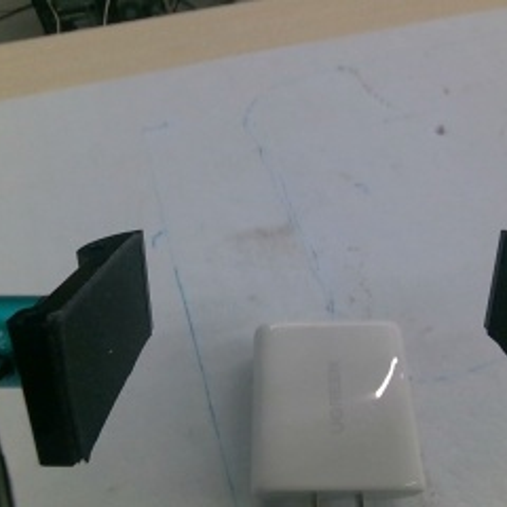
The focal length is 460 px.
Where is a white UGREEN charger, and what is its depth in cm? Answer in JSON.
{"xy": [336, 438], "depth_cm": 12.5}
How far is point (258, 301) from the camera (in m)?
0.181
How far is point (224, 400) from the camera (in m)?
0.160
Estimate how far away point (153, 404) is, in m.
0.158
